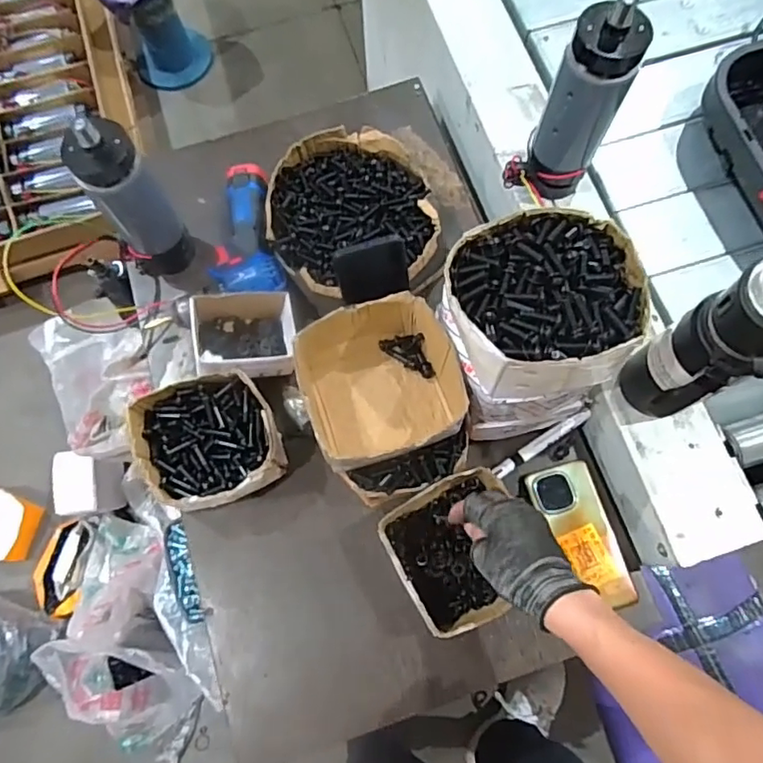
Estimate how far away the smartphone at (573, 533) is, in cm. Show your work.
Opposite edges: (558, 464), (616, 608)
True size across the line of sight ≈ 17.6 cm
Size in the image = sqrt((616 - 558)^2 + (608 - 464)^2) = 155 px
Focal length ≈ 560 px
Depth = focal length * true size / size in the image = 560 * 17.6 / 155 = 63.6 cm
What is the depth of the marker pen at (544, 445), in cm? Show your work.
Opposite edges: (495, 475), (590, 409)
True size across the line of sight ≈ 13.9 cm
Size in the image = sqrt((590 - 495)^2 + (475 - 409)^2) = 116 px
Depth = focal length * true size / size in the image = 560 * 13.9 / 116 = 67.1 cm
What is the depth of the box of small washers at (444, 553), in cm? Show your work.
Opposite edges: (428, 487), (495, 619)
True size across the line of sight ≈ 15.9 cm
Size in the image = sqrt((495 - 428)^2 + (619 - 487)^2) = 148 px
Depth = focal length * true size / size in the image = 560 * 15.9 / 148 = 60.2 cm
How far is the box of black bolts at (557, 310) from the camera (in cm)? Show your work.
Opposite edges: (539, 208), (539, 430)
True size across the line of sight ≈ 21.9 cm
Size in the image = 430 - 208 = 222 px
Depth = focal length * true size / size in the image = 560 * 21.9 / 222 = 55.2 cm
